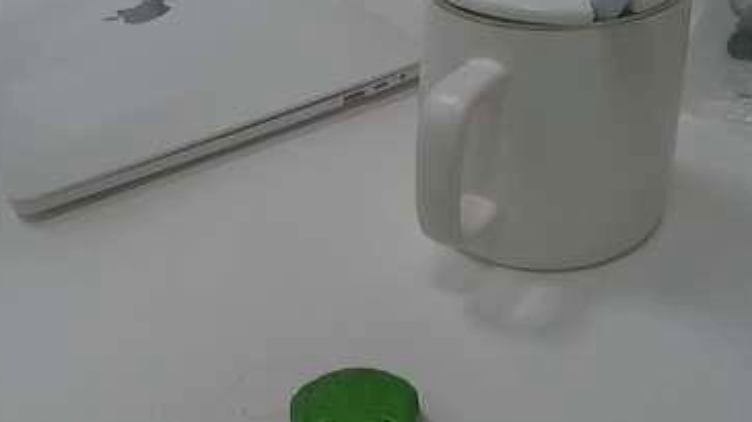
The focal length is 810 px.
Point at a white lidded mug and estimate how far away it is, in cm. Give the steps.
Position in the image: (557, 93)
Edge pixels: (418, 80), (680, 90)
Span in pixels = √((680 − 418)² + (90 − 80)²) = 262 px
Physical span ≈ 8.2 cm
Distance = focal length × physical span / span in pixels = 810 × 8.2 / 262 = 25.4 cm
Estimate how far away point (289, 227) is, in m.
0.31
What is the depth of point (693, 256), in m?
0.28
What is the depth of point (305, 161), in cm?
34.4
